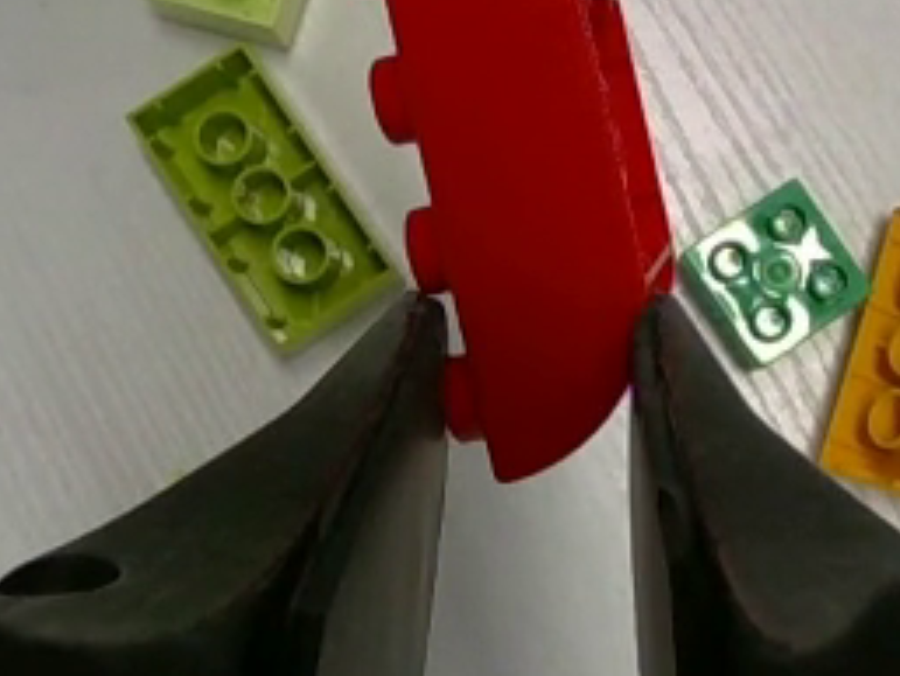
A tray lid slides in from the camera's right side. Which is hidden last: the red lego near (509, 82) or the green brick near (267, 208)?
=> the green brick
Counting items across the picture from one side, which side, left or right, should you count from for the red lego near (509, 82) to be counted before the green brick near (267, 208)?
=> right
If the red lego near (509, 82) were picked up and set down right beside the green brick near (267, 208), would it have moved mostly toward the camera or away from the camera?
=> away from the camera
